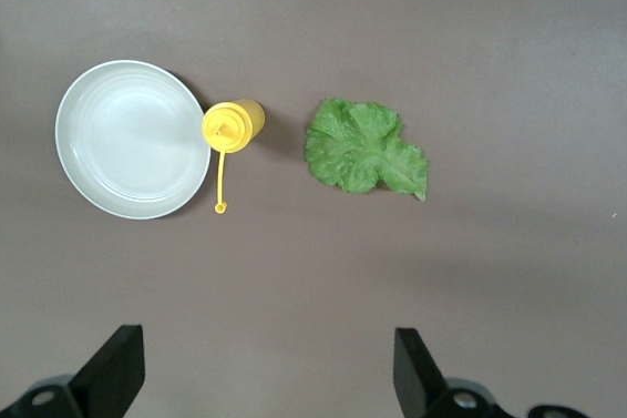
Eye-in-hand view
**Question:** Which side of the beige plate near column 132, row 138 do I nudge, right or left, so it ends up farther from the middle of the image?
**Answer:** Right.

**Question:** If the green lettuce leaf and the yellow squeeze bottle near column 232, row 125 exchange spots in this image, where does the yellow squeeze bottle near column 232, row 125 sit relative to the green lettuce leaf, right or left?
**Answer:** Right.

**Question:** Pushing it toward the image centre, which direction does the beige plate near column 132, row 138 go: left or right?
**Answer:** Right.

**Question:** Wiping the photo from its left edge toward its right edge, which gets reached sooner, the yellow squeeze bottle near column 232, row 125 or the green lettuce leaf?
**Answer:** The yellow squeeze bottle.

